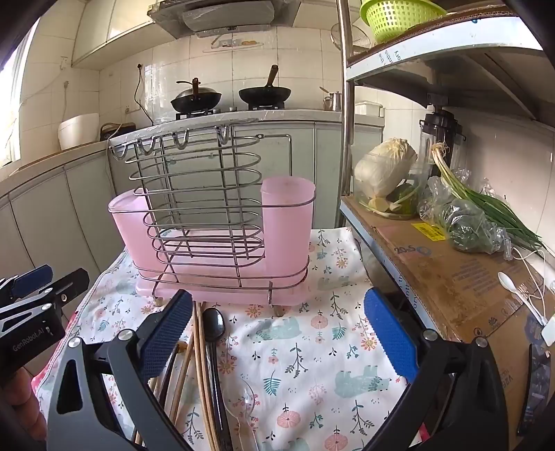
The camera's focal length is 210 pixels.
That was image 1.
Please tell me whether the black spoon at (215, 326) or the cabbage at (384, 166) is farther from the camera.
cabbage
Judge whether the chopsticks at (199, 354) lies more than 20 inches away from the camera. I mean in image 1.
no
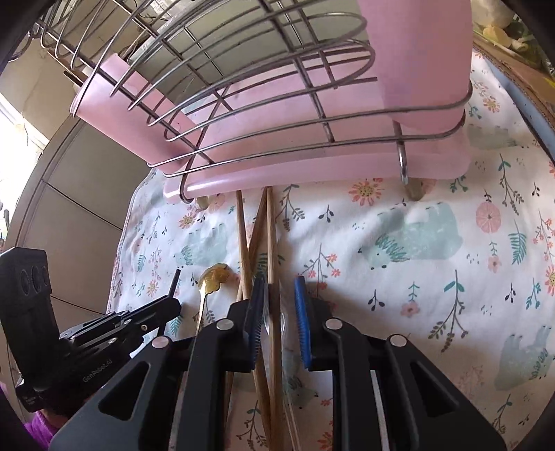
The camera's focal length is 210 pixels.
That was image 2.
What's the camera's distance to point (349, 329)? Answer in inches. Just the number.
2.9
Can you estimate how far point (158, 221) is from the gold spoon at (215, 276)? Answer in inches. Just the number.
5.5
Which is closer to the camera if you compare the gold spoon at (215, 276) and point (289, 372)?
point (289, 372)
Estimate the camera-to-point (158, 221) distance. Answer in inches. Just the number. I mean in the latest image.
9.2
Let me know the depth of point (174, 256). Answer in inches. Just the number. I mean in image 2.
7.5
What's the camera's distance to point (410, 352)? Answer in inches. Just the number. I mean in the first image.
2.3
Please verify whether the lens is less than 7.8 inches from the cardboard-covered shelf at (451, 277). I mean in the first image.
no
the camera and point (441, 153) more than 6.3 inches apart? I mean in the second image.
no
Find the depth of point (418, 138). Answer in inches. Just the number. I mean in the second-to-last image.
27.1
